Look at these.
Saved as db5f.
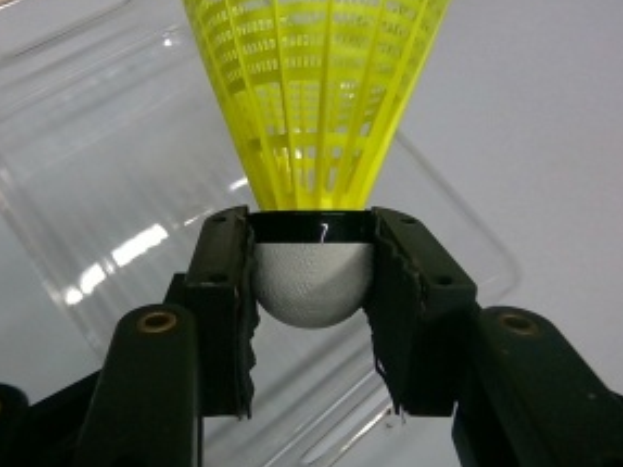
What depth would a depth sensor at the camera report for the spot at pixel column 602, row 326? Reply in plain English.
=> About 29.7cm.
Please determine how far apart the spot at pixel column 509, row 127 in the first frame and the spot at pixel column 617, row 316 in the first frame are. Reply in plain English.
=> About 13.6cm.
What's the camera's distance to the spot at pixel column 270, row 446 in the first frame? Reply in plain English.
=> It's 23.6cm away.
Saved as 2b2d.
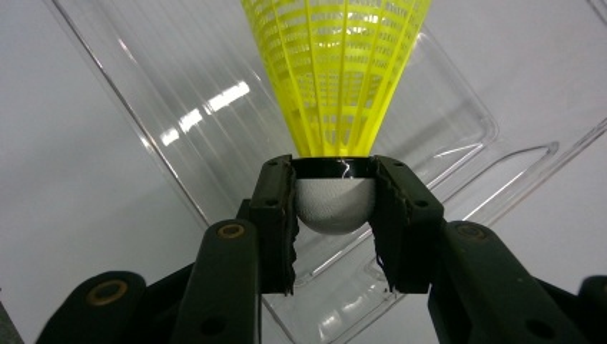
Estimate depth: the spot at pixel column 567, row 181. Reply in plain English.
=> I'd estimate 18.9cm.
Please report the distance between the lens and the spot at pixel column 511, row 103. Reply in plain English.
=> About 19.0cm.
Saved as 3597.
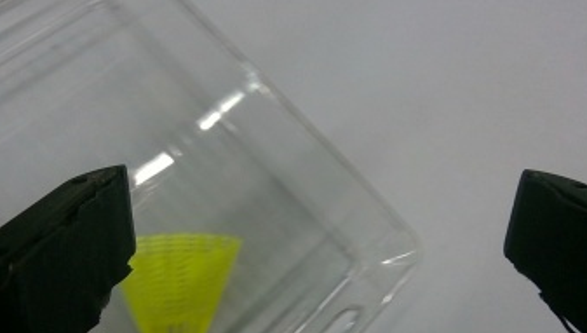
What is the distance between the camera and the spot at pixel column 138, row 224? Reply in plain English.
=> I'd say 21.9cm.
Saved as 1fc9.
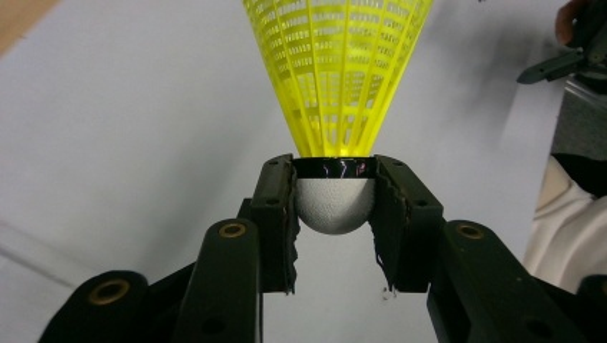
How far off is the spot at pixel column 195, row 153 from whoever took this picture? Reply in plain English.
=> 27.1cm from the camera.
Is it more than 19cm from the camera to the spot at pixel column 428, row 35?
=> Yep
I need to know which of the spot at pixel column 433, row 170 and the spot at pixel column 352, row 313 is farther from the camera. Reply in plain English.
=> The spot at pixel column 433, row 170 is deeper.
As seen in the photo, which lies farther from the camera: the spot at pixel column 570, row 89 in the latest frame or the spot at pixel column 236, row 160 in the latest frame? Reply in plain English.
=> The spot at pixel column 570, row 89 in the latest frame lies farther out.
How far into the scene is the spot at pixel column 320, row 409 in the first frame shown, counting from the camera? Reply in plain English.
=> Maybe 24.7cm.
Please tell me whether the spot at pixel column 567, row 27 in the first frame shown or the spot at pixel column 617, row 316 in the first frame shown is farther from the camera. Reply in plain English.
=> The spot at pixel column 567, row 27 in the first frame shown is farther.
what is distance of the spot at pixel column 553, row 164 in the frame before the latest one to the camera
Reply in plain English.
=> It's about 27.2cm away.
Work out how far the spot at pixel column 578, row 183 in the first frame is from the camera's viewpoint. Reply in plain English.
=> Close to 33.0cm.
